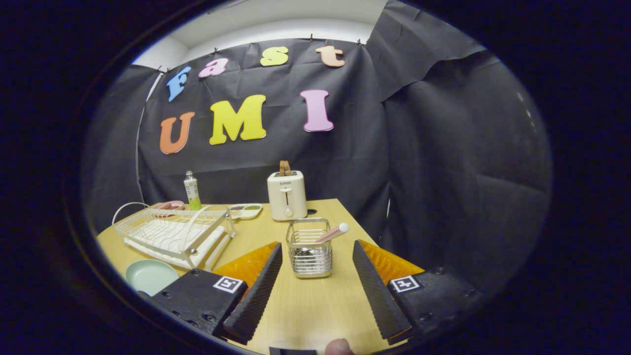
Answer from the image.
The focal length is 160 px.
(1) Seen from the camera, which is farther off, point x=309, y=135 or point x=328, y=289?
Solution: point x=309, y=135
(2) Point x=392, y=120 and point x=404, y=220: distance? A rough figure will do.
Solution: roughly 25 in
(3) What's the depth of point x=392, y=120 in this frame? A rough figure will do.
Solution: roughly 30 in
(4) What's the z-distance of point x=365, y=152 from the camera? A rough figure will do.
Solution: roughly 33 in
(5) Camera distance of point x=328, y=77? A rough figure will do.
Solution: roughly 31 in
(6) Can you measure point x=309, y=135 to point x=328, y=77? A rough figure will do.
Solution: roughly 19 in
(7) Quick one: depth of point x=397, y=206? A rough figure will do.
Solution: roughly 32 in
